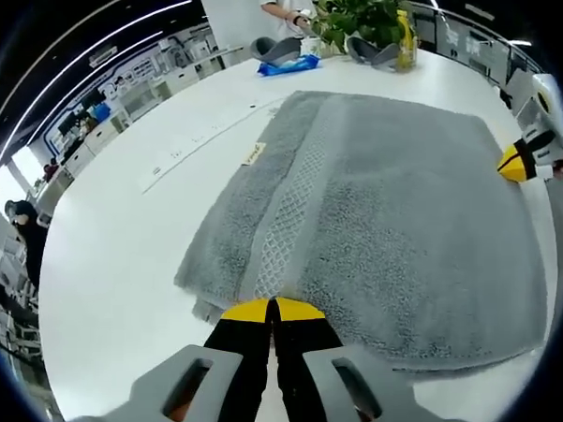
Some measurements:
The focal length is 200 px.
Note to self: check how much farther the blue packet at 288,65 is from the camera than the grey towel at 381,206.
A. 43.4 centimeters
B. 30.1 centimeters
C. 90.3 centimeters
D. 62.6 centimeters
B
Note to self: check how much farther the large white round table at 128,234 is from the camera than the surface at 153,312.
A. 4.0 centimeters
B. 6.5 centimeters
B
Note to self: check how much farther the small tan label at 254,152 is from the camera than the surface at 186,323.
A. 10.6 centimeters
B. 16.8 centimeters
A
Note to self: check how much farther the surface at 403,101 is from the camera than the surface at 148,263.
A. 14.8 centimeters
B. 8.9 centimeters
B
Check whether the surface at 375,106 lies at a greater depth than the surface at 242,231.
A. Yes
B. No
A
What depth does the camera see the surface at 136,210 at?
A. 40.3 centimeters
B. 135.3 centimeters
C. 22.0 centimeters
D. 73.8 centimeters
C
